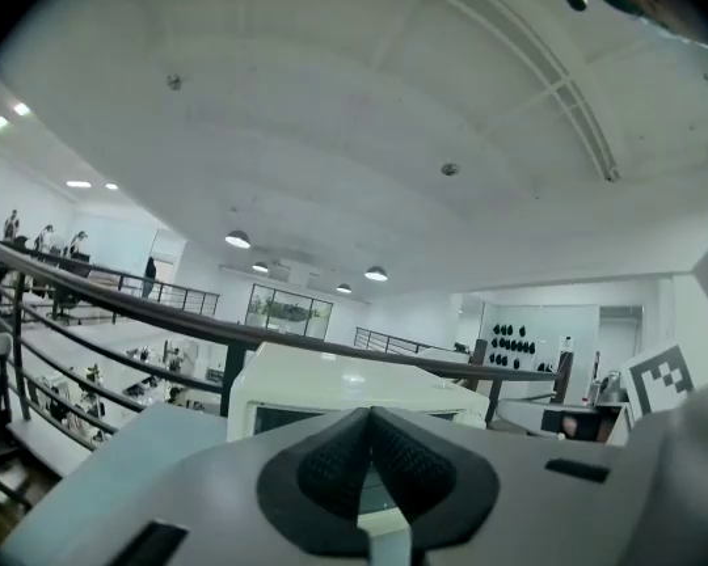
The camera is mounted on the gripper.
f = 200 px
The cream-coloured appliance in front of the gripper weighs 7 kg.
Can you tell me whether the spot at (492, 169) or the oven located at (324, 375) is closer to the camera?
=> oven located at (324, 375)
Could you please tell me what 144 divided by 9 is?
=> 144 divided by 9 is 16.
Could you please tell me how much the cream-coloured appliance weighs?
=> The cream-coloured appliance weighs 7 kg.
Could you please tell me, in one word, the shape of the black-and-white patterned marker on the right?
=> Square
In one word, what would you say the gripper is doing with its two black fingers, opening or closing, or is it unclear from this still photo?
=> Unclear
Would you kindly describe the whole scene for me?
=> A gripper with two black fingers is in the foreground, facing a cream-coloured, boxy appliance with a dark front. Behind it are dark railings and a bright, white-walled indoor space with several hanging lamps and a window. Equipment can be seen on the lower floor to the left, and a set of dark objects is mounted on a wall to the right.
